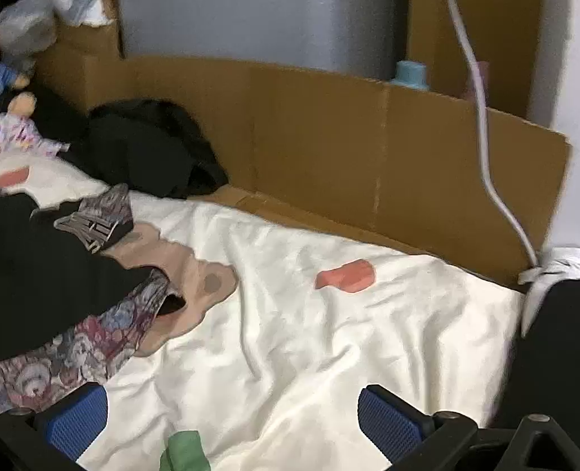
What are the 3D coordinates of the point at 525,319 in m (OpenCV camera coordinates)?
(0.264, 0.084, 0.408)

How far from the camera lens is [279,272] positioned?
0.49 m

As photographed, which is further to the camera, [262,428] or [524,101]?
[524,101]

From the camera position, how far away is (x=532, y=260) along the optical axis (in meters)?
0.47

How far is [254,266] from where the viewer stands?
49.6 cm

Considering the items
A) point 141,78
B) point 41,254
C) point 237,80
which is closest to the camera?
point 41,254

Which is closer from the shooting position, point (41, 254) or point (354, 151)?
point (41, 254)

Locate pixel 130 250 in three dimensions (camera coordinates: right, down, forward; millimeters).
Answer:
(-206, 17, 517)

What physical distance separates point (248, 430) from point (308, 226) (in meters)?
0.35

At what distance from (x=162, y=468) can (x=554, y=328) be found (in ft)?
1.29

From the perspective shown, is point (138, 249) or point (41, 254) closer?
point (41, 254)

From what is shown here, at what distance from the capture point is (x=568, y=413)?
0.28m

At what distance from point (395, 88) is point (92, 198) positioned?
476mm

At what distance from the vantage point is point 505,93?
66.5cm

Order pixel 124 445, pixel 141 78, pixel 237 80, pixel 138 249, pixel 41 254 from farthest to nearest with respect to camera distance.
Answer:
1. pixel 141 78
2. pixel 237 80
3. pixel 138 249
4. pixel 41 254
5. pixel 124 445

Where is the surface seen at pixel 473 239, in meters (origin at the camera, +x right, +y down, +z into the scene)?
(0.244, 0.000, 0.519)

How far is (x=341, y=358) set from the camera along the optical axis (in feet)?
1.27

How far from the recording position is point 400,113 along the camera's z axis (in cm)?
50.2

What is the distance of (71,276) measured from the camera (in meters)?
0.41

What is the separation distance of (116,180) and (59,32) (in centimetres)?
40.0

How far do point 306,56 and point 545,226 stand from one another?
40.6 centimetres

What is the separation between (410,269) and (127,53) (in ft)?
2.21

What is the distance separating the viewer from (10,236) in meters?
0.45
